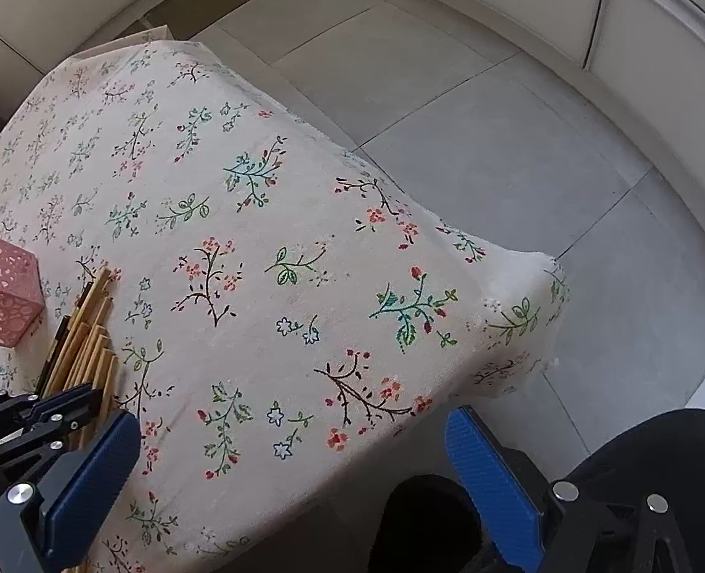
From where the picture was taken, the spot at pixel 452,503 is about 35.1 centimeters away.
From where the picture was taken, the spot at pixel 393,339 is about 19.0 centimeters away.
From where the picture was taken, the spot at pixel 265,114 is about 25.2 centimeters away.
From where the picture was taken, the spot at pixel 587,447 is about 37.1 centimeters away.
